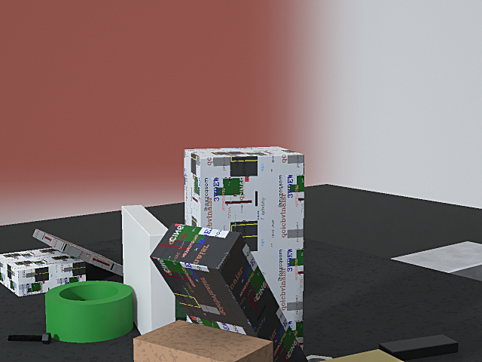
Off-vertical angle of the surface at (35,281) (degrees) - 0 degrees
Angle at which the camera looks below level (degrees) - 8 degrees
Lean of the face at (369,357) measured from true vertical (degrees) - 90 degrees
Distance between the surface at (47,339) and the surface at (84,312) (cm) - 5 cm
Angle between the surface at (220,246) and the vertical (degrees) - 52 degrees
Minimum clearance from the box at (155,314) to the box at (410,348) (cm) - 24 cm
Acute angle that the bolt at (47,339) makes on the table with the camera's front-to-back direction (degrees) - 86 degrees
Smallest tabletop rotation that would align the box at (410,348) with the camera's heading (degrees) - 69 degrees
